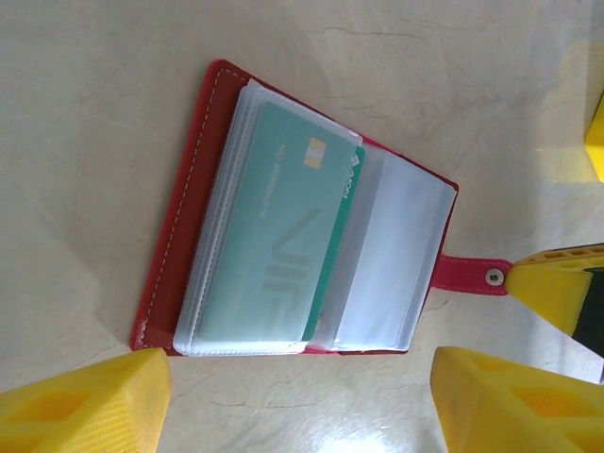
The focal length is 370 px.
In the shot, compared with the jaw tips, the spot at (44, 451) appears lower.
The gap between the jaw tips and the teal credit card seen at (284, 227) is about 5.8 cm.
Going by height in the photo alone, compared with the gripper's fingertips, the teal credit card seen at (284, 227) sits higher.
